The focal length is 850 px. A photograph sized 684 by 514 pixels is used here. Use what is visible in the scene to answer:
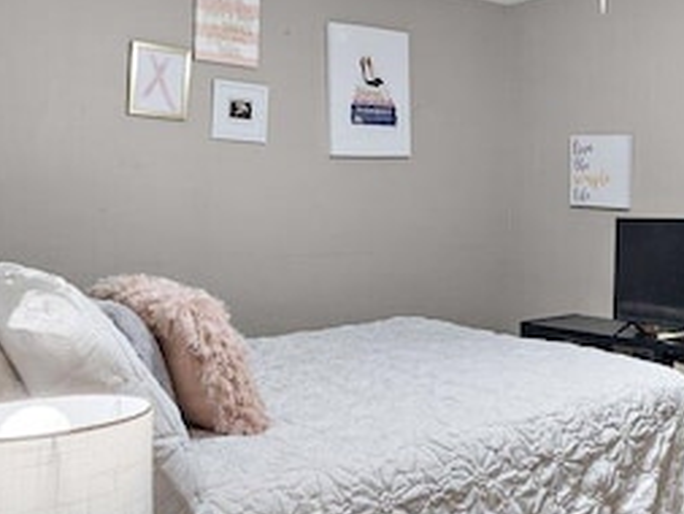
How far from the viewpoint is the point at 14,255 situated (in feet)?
10.8

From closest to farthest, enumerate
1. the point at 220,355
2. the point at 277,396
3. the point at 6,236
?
the point at 220,355
the point at 277,396
the point at 6,236

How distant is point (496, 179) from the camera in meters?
4.66

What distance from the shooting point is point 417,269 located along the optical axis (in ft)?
14.4

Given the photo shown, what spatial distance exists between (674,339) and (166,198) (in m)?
2.16

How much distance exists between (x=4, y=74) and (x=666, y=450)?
8.50ft

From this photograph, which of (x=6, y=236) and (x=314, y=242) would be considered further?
(x=314, y=242)

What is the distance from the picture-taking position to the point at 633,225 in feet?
11.9

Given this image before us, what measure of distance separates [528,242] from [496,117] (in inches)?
27.9

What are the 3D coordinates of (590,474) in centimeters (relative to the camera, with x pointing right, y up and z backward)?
(64, -55, -215)

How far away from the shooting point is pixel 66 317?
153 centimetres

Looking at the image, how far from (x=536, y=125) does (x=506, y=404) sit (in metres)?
2.66

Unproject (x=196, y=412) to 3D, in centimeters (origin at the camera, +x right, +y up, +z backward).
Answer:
(-32, -35, -203)

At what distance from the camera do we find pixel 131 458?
1.09 meters

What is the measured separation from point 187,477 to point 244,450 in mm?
327

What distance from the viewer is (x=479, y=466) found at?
1940 mm

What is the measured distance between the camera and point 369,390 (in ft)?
7.88

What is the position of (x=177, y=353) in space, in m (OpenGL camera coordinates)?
(-0.36, -0.21, -2.05)

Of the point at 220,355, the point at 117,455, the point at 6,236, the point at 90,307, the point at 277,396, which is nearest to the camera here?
the point at 117,455

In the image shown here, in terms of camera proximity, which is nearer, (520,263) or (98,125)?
(98,125)

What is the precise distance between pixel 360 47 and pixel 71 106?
4.50ft

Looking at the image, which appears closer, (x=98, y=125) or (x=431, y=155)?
(x=98, y=125)

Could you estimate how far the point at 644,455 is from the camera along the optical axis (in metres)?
2.29
